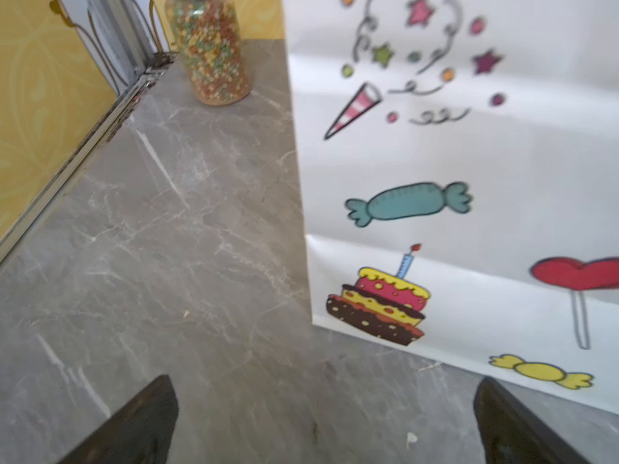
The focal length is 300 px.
Query: Depth reading at the spot at pixel (x=49, y=266)? I need it in mm.
Result: The camera is separated from the spot at pixel (x=49, y=266) by 217 mm.
Query: Quick check: how far is the spot at pixel (x=508, y=191) from the spot at pixel (x=457, y=157)? I need it in mm.
Result: From the spot at pixel (x=508, y=191) to the spot at pixel (x=457, y=157) it is 18 mm.
Query: Give the depth of the spot at pixel (x=584, y=111) relative to the camera. I need it in mm.
Result: The scene depth at the spot at pixel (x=584, y=111) is 65 mm.
Query: Find the distance between the spot at pixel (x=584, y=111) and the spot at pixel (x=49, y=266). I need it in mm.
Result: The actual distance between the spot at pixel (x=584, y=111) and the spot at pixel (x=49, y=266) is close to 288 mm.
Query: Guess how far the spot at pixel (x=48, y=243) is from the lens. I need it in mm.
Result: From the lens, the spot at pixel (x=48, y=243) is about 229 mm away.
